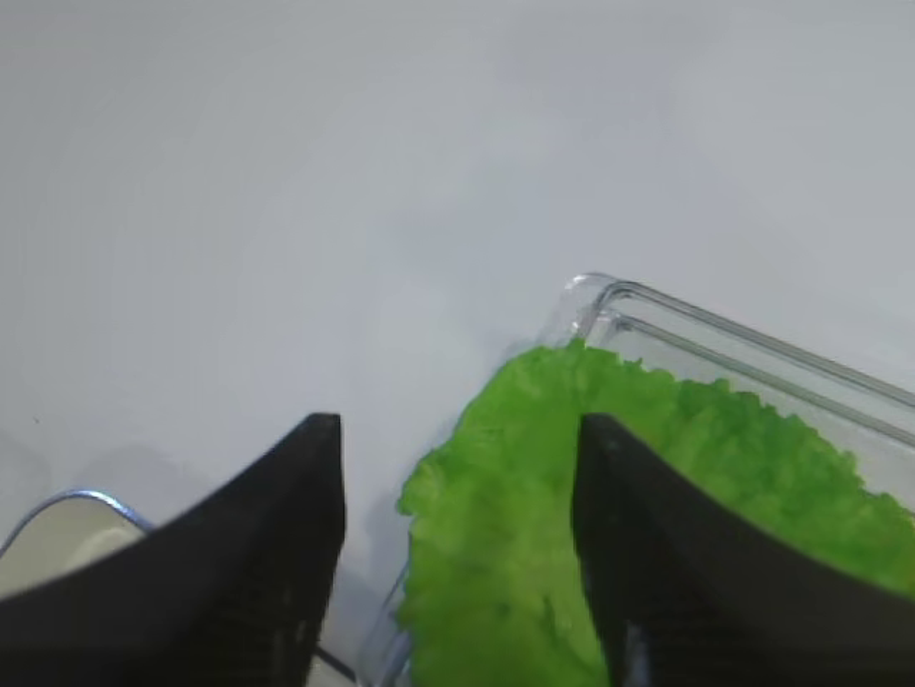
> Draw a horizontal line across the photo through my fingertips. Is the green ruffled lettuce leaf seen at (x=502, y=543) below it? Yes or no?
yes
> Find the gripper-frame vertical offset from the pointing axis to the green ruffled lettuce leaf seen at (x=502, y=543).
5.2 cm down
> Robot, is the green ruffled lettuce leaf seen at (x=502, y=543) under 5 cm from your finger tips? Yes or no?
no
